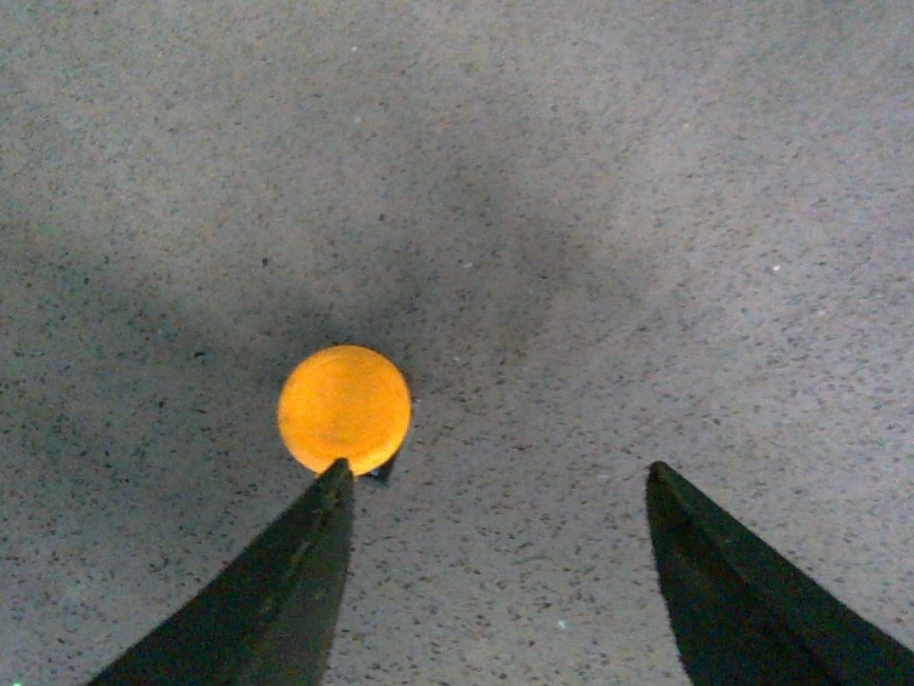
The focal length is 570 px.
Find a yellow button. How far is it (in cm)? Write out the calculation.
Position in the image: (344, 399)
Edge pixels: (279, 410), (410, 410)
Size in pixels = 410 - 279 = 131 px
Physical size: about 3.8 cm
Distance from the camera = focal length * physical size / size in pixels = 570 * 3.8 / 131 = 16.5 cm
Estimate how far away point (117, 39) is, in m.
0.287
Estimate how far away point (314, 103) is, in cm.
27.9
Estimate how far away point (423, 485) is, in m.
0.227
